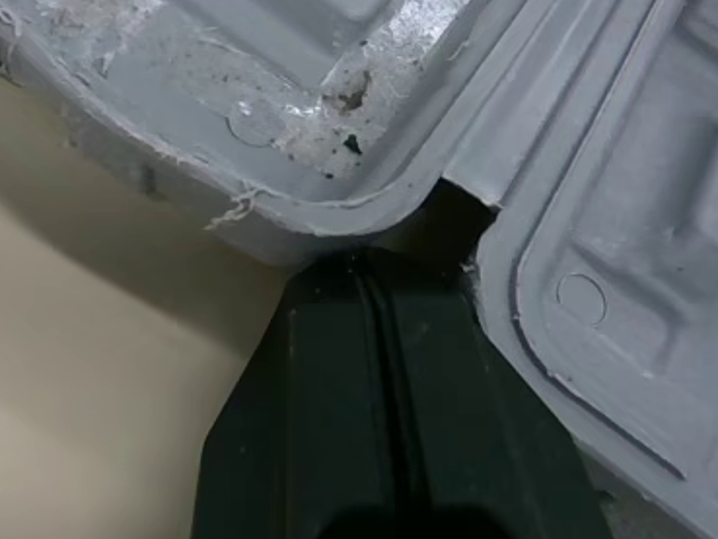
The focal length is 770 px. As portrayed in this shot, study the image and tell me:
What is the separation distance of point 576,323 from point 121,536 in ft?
0.18

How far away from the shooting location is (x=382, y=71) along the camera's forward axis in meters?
0.11

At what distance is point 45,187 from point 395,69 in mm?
53

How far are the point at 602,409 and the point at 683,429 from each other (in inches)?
0.45

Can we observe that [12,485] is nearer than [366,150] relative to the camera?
Yes

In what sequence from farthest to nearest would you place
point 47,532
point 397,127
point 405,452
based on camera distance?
point 397,127 > point 47,532 > point 405,452

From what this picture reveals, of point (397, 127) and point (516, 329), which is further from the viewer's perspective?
point (397, 127)

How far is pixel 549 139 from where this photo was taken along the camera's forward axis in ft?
0.32

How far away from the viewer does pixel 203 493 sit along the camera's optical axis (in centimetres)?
6.5

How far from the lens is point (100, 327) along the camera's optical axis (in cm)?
9.3

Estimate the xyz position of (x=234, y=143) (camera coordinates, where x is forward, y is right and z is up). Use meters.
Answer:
(0.099, -0.017, 0.017)

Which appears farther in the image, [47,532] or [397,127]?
[397,127]

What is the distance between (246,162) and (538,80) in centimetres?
4.0

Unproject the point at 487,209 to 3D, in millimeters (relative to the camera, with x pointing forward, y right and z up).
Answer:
(90, 15, 7)

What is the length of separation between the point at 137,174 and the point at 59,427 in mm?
31

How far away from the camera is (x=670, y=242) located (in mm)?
113

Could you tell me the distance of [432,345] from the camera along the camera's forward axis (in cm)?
7.5

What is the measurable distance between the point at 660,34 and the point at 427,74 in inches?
1.34

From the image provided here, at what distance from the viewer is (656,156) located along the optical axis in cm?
11.8

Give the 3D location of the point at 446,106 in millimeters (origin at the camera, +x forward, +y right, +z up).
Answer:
(96, 11, 21)

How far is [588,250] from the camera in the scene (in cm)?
10.9

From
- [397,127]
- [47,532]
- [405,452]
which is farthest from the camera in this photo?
[397,127]

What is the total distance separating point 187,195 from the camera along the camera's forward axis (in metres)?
0.08
